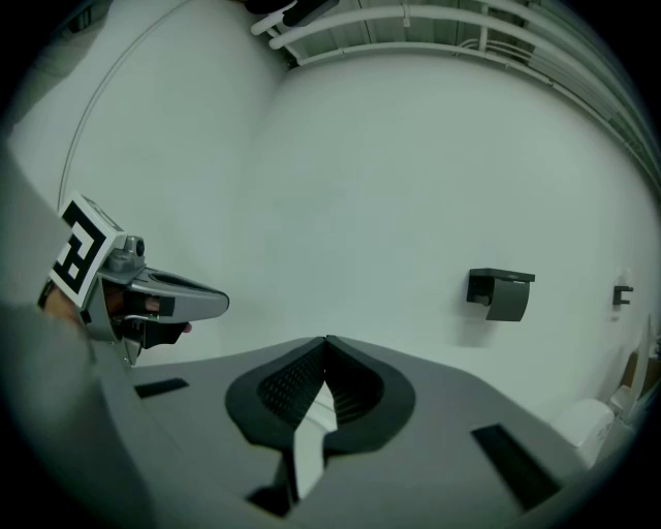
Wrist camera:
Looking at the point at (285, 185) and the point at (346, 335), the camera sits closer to the point at (346, 335).
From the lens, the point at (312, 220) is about 0.545 meters away.
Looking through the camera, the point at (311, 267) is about 0.534 meters away.
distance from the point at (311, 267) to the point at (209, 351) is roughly 0.740 meters
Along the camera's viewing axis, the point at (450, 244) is 0.389 meters out.
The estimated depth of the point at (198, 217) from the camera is 0.570 meters.
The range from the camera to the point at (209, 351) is 0.630 meters.
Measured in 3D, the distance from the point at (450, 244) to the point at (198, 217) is 0.978 meters.
